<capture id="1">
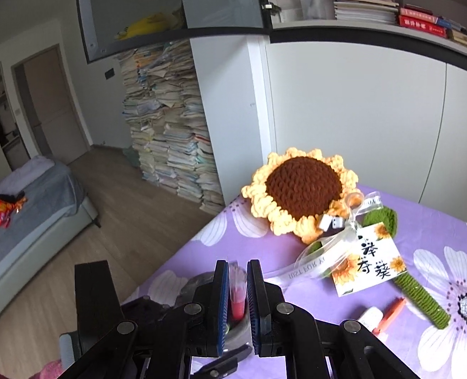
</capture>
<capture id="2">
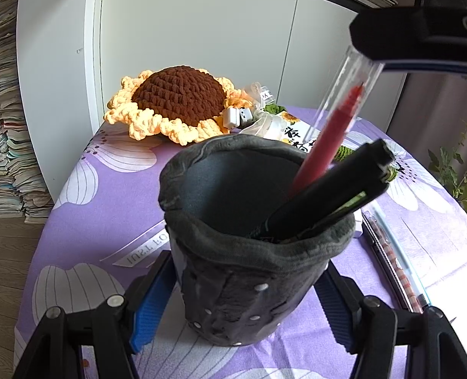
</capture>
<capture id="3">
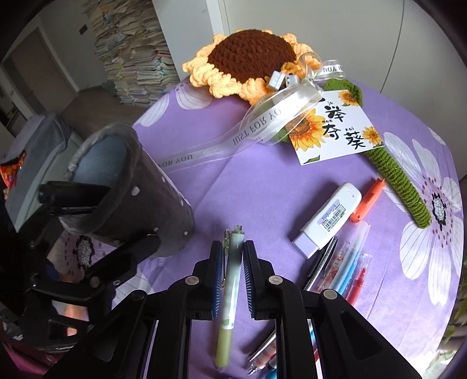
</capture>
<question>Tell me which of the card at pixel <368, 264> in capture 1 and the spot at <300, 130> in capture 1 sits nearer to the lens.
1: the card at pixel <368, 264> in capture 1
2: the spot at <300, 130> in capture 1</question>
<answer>1</answer>
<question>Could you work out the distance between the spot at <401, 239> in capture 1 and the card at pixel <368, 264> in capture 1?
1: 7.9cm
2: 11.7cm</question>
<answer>2</answer>
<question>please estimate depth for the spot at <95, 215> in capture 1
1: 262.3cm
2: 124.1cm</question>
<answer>2</answer>
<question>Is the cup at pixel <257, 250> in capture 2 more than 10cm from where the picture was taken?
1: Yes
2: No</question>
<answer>2</answer>
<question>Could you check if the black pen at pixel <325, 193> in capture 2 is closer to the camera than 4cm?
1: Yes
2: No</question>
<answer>2</answer>
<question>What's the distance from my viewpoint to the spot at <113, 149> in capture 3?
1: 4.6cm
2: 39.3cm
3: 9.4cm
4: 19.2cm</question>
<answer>3</answer>
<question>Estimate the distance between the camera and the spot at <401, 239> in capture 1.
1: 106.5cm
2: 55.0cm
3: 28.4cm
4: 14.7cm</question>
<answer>3</answer>
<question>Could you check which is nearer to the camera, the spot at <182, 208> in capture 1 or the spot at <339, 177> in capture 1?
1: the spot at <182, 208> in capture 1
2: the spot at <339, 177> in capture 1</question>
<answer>2</answer>
